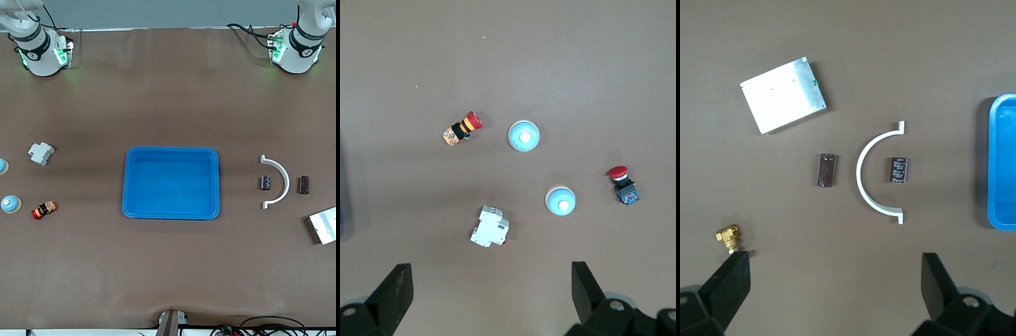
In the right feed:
tool tip to the bracket at (860, 173) along axis: 16.5 inches
the bracket at (860, 173) lateral side: right
